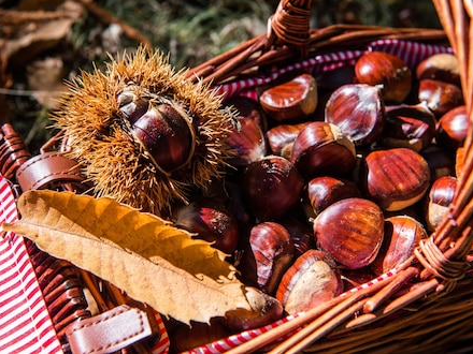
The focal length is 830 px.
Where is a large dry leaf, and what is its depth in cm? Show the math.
Pixel: (132, 253)
Endpoints: (18, 202), (248, 305)
Apparent span = √((248 − 18)² + (305 − 202)²) = 252 px
True span ≈ 10.6 cm
Depth = focal length × true span ÷ apparent span = 830 × 10.6 ÷ 252 = 34.9 cm
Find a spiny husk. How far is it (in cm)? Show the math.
Pixel: (123, 149)
Endpoints: (60, 102), (226, 160)
Apparent span = √((226 − 60)² + (160 − 102)²) = 176 px
True span ≈ 7.9 cm
Depth = focal length × true span ÷ apparent span = 830 × 7.9 ÷ 176 = 37.3 cm
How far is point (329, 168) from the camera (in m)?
0.403
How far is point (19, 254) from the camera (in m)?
0.360
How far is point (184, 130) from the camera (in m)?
0.371
